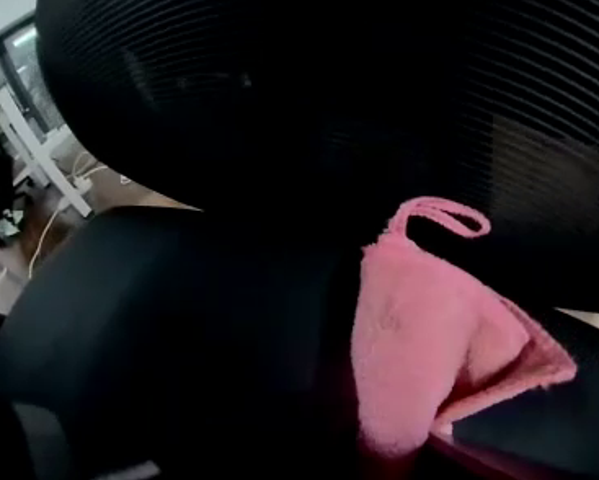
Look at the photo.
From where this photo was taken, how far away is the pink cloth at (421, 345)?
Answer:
7.5 centimeters
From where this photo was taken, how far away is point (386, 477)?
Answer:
6.1 centimeters
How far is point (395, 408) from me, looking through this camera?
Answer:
7.1 centimeters
